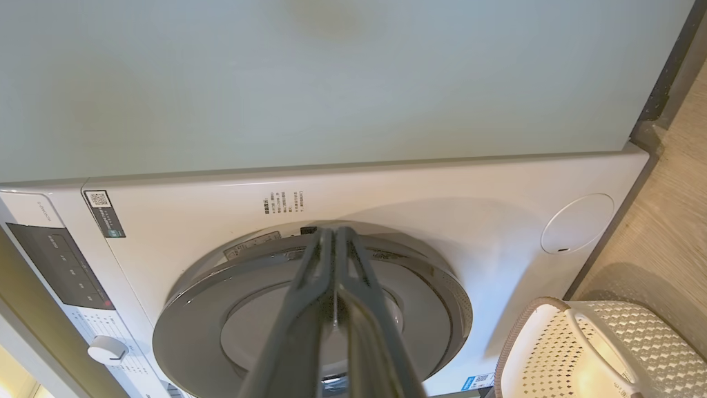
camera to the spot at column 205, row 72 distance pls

11.2 inches

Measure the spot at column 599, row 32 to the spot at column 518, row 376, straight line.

22.0 inches

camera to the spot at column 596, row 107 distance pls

15.1 inches

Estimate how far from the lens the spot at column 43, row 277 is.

14.7 inches

